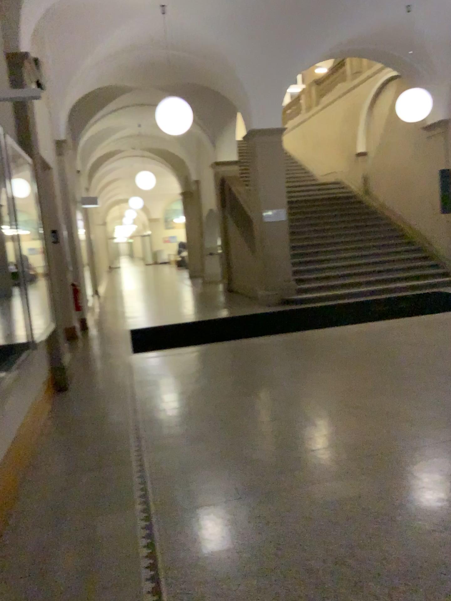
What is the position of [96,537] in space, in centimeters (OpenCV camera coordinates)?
(-61, 117, 241)

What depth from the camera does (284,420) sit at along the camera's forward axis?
3725 millimetres

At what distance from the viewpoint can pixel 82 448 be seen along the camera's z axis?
11.4ft

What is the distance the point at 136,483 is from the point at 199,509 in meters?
0.51

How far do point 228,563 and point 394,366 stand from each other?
319cm

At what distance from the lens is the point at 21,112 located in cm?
471

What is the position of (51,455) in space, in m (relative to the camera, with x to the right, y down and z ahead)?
(-1.17, 1.09, 3.41)

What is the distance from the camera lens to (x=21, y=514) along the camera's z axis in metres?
2.67

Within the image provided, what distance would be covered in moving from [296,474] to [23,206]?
8.48ft

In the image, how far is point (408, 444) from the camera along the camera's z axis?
3.13m

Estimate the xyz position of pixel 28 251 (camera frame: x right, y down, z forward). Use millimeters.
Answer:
(-1388, -302, 3559)

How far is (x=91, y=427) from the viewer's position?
388cm

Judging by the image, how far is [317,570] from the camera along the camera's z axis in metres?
2.04

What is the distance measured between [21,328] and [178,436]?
1.30m

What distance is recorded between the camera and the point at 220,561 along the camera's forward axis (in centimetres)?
215

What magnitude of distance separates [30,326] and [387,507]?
2598mm

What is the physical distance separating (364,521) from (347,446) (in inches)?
32.9

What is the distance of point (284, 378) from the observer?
493 cm
